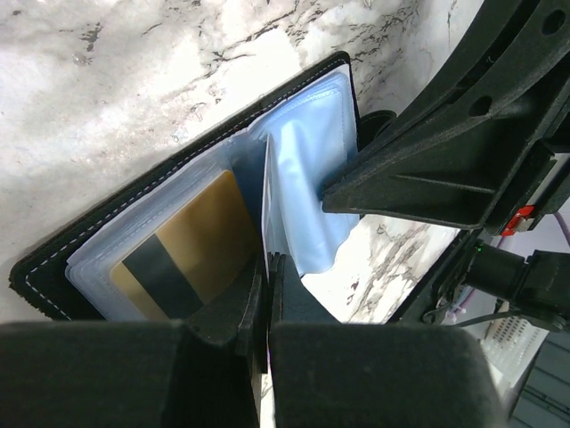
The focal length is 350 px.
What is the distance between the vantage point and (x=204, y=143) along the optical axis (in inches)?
5.08

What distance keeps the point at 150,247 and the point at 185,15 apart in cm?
7.4

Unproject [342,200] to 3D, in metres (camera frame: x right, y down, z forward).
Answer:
(0.027, -0.009, 0.171)

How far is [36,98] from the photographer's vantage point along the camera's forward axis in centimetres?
8.9

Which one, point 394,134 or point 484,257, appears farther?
point 484,257

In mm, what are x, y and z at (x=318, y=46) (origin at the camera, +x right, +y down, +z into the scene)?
(14, -77, 155)

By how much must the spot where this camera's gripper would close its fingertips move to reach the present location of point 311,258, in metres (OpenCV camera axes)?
(0.019, 0.002, 0.038)

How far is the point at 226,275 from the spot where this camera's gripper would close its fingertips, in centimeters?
2.1

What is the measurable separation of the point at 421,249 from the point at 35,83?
331 mm

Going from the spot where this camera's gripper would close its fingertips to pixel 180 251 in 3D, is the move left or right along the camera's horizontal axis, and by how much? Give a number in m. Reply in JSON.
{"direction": "left", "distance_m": 0.030}

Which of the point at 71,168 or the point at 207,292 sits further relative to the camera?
the point at 207,292

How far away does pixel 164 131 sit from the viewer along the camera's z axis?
0.384ft

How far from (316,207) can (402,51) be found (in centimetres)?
11.2

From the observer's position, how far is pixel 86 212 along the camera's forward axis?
108 mm

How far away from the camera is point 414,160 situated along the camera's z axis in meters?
0.158

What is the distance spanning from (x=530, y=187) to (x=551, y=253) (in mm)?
341

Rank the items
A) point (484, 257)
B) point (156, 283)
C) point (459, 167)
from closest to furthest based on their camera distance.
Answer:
point (156, 283) < point (459, 167) < point (484, 257)

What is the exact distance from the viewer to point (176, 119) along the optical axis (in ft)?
0.390

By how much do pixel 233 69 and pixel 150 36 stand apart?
0.106ft

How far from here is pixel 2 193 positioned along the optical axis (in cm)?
9.1

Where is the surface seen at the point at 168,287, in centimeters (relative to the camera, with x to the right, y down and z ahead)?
(-4.1, 2.3, 11.8)

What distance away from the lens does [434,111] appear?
15.1 centimetres

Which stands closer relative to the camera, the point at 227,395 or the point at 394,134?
the point at 227,395

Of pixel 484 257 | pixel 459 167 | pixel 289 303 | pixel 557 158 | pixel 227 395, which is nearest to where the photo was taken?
pixel 227 395

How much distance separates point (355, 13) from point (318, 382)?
0.178 metres

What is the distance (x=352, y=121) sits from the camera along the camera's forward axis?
0.173m

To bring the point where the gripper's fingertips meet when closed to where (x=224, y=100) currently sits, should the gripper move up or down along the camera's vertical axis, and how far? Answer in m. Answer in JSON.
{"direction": "up", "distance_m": 0.063}
